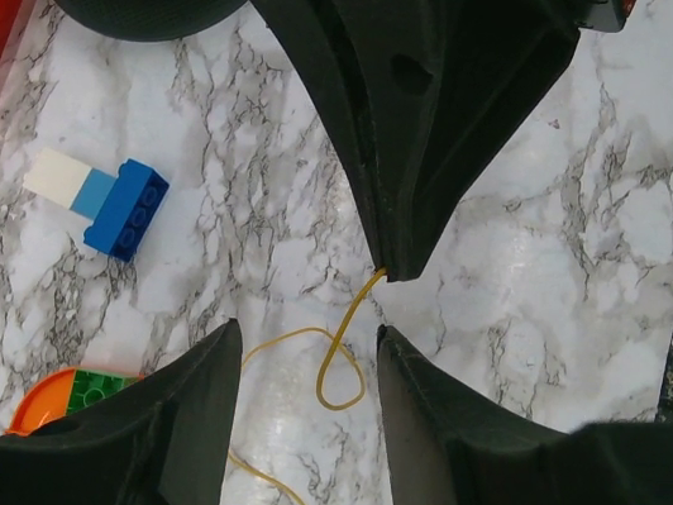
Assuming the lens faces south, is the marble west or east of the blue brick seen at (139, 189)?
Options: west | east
west
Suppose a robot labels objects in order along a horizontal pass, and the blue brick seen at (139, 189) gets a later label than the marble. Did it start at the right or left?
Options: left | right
right
